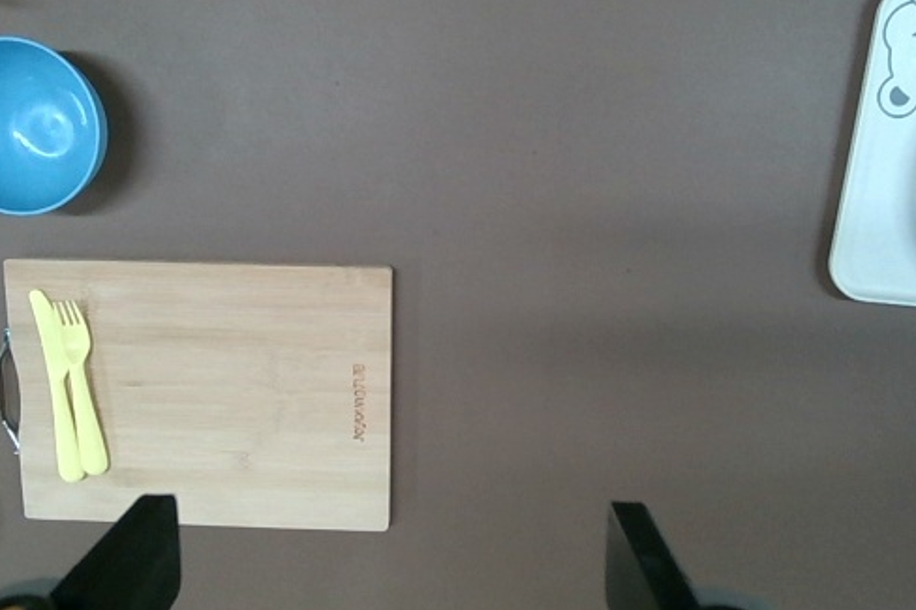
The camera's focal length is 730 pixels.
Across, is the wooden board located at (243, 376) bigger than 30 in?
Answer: no
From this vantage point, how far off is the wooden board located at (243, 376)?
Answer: Around 62.6 cm.
